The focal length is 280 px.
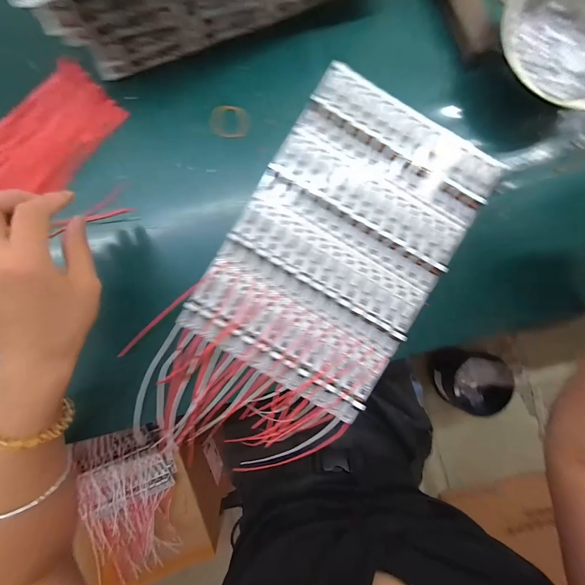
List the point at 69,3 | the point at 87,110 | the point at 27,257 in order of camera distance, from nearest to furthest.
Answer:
the point at 27,257, the point at 69,3, the point at 87,110

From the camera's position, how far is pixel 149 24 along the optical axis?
0.244 meters

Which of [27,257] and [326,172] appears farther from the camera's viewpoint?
[326,172]

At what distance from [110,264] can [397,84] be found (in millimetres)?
412

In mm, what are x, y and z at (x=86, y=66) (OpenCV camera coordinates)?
(-194, -213, 264)

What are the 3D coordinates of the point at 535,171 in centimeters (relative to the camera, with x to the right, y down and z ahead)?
(24.8, -12.4, 28.6)

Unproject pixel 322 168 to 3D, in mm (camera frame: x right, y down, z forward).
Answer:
(30, -123, 277)

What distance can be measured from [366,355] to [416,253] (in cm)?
11.0

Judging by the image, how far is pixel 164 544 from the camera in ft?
0.826

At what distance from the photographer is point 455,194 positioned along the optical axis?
27.7 centimetres

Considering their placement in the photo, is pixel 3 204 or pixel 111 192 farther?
pixel 111 192

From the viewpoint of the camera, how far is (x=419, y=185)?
280 millimetres

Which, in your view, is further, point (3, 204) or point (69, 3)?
point (69, 3)

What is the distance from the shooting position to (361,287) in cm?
27.4

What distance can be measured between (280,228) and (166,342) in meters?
0.156

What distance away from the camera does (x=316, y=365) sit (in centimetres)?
27.6

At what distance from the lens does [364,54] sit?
1.099ft

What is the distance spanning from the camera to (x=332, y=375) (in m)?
0.276

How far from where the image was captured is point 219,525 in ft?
0.877

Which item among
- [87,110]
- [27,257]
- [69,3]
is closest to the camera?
[27,257]

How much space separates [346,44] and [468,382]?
37.88 inches

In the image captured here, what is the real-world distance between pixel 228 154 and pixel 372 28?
22.3 centimetres

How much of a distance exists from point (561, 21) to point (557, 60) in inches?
1.45
